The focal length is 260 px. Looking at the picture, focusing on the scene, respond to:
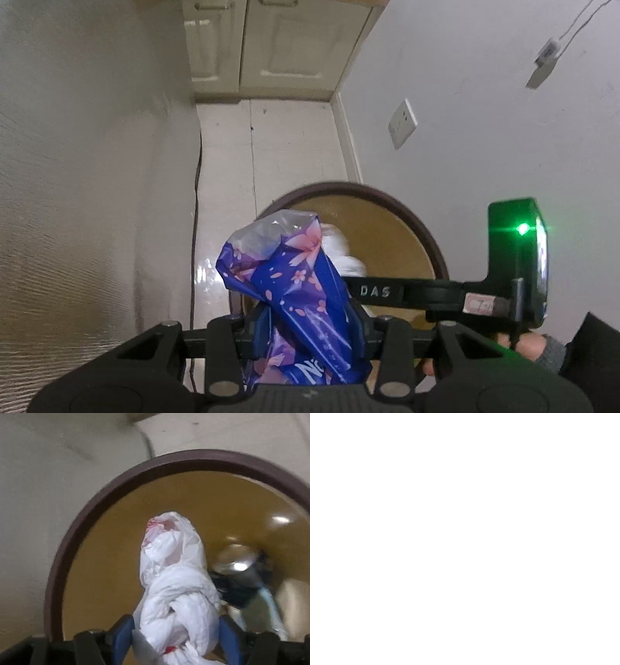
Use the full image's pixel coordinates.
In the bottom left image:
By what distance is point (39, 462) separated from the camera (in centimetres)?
42.5

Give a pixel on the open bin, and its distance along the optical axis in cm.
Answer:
[62,579], 21.2 cm

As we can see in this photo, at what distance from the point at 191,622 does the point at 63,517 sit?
38.9 cm

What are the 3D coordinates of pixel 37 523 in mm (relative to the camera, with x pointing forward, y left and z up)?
(394, 194, 28)

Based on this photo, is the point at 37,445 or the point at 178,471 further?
the point at 37,445

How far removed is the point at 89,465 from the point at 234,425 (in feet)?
1.614

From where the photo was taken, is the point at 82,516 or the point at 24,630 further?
the point at 24,630

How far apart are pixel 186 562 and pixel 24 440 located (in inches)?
16.15

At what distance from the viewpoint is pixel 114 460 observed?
2.121ft

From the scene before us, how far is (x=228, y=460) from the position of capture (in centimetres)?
17.3

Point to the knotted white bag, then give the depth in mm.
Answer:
[176, 590], 127 mm

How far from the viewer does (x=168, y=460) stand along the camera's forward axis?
18.8 cm

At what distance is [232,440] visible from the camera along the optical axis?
747mm

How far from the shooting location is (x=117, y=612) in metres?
0.265

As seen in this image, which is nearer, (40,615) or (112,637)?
(112,637)

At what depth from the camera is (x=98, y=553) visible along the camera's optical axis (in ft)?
0.768

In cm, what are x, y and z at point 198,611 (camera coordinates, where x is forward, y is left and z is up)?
(12.1, -2.1, -3.5)

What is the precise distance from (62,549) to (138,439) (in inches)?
26.98

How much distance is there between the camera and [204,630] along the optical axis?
0.384ft
